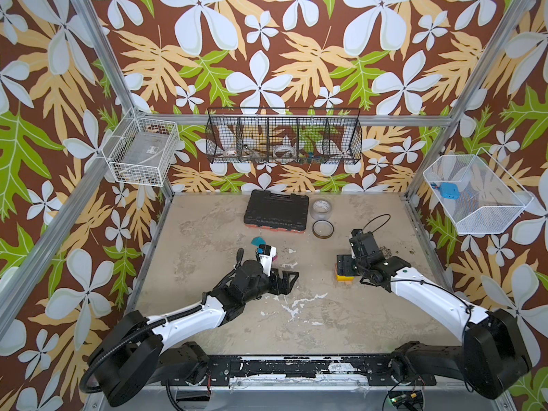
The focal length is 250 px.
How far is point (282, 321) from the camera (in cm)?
85.7
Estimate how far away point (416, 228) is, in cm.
113.6
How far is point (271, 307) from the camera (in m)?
0.883
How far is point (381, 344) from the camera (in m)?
0.811
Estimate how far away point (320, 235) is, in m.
1.062
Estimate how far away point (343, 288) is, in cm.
93.0
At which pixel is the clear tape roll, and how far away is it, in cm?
(321, 209), 116.4 cm
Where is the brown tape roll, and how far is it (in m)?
(322, 229), 1.093 m
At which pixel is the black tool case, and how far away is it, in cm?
(286, 213), 108.7 cm
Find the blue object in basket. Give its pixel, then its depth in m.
(448, 190), 0.873 m
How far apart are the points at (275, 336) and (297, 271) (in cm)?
24.8
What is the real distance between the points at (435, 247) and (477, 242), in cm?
24.8
